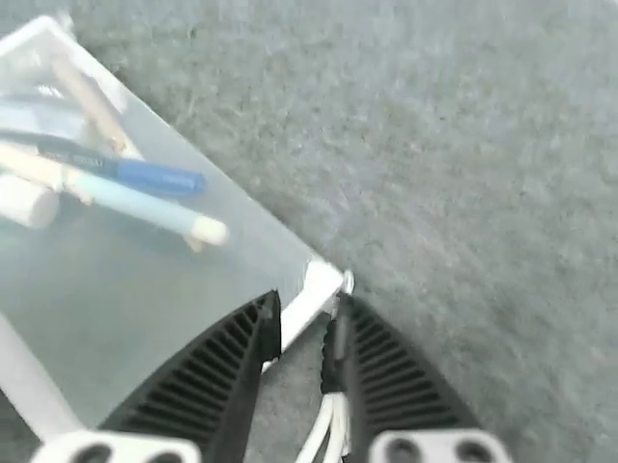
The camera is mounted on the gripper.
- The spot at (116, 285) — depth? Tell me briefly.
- 20 centimeters.
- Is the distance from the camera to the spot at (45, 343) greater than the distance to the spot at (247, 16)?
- No
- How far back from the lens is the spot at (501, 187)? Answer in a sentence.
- It's roughly 26 centimeters from the lens.
